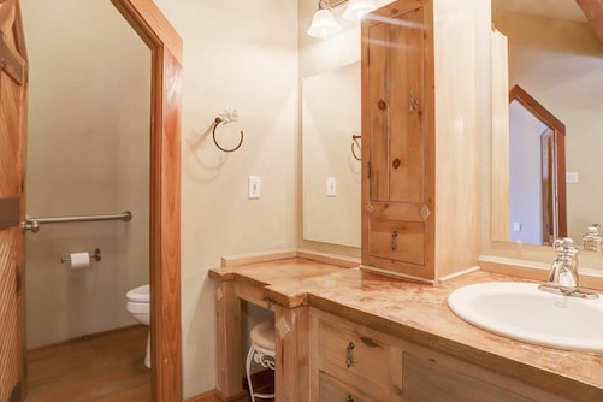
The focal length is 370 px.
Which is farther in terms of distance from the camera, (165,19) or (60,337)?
(60,337)

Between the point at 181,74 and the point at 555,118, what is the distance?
64.0 inches

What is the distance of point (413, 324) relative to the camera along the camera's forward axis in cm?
96

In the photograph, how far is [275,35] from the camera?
2155 mm

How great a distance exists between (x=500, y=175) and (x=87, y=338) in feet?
9.90

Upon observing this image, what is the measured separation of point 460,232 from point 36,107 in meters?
2.90

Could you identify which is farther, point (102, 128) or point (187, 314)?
point (102, 128)

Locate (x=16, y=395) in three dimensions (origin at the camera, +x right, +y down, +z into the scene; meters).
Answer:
(-1.41, 0.96, 1.94)

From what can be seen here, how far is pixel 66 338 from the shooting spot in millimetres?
2837

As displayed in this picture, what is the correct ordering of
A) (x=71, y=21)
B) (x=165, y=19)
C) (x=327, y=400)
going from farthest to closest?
(x=71, y=21) > (x=165, y=19) > (x=327, y=400)

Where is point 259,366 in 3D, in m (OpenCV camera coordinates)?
(-0.24, 0.95, 2.20)

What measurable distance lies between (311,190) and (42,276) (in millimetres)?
2068

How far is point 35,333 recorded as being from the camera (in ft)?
8.92

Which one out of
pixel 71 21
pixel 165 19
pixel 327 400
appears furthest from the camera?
pixel 71 21

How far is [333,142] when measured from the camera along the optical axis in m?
2.01

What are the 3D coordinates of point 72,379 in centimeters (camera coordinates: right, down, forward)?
(-136, 106, 232)

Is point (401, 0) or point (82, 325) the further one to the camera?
point (82, 325)

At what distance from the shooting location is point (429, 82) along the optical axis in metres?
1.28

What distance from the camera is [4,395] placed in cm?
175

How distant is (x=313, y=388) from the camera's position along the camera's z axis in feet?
4.21

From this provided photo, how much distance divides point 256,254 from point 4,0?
1.54 m

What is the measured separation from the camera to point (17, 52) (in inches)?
72.5

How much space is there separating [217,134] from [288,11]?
35.8 inches
